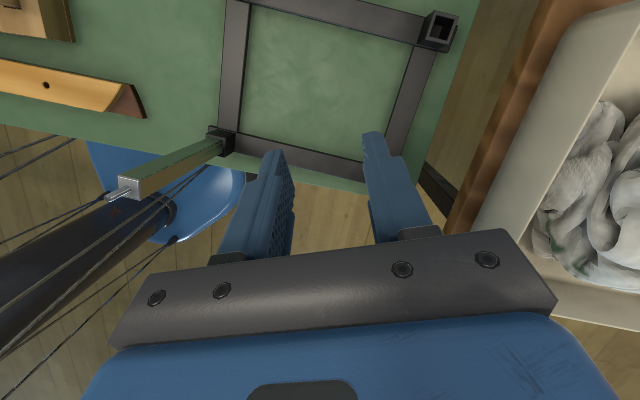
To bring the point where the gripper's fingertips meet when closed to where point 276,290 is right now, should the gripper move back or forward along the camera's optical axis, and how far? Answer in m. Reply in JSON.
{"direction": "back", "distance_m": 0.089}

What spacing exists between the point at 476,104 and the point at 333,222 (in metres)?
0.760

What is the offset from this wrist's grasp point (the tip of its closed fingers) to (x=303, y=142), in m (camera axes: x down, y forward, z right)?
(-0.069, 0.272, -0.029)

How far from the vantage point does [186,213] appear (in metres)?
1.012

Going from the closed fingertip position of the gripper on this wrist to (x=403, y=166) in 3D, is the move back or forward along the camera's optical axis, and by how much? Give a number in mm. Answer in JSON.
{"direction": "back", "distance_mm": 44}

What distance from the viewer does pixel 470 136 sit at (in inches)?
42.90

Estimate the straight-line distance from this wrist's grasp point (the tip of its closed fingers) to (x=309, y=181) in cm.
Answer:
29.8

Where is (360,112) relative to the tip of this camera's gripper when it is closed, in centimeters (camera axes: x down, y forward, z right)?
(-10.9, 24.8, 5.7)

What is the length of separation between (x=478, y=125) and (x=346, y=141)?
901mm

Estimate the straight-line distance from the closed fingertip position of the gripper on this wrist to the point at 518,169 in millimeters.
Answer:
264

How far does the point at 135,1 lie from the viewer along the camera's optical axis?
0.364 metres

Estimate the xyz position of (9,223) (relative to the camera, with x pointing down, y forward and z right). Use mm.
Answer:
(124, 1427, -1639)

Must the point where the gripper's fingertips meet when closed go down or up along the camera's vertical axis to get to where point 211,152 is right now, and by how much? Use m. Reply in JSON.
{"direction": "up", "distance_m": 0.041}

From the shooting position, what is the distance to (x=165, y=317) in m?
0.063

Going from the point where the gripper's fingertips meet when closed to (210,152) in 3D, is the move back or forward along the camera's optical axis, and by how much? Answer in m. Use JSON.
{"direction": "forward", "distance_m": 0.197}

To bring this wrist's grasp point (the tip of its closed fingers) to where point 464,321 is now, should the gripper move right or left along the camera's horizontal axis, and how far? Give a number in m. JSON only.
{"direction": "right", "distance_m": 0.023}

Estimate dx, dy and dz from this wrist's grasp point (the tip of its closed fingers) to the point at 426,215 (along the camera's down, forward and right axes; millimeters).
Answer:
(26, -67, 30)

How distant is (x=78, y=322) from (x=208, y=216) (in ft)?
4.838

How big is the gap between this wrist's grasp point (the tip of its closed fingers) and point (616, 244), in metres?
0.272

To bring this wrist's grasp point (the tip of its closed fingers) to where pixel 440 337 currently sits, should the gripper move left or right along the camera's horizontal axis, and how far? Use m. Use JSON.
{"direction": "right", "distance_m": 0.018}
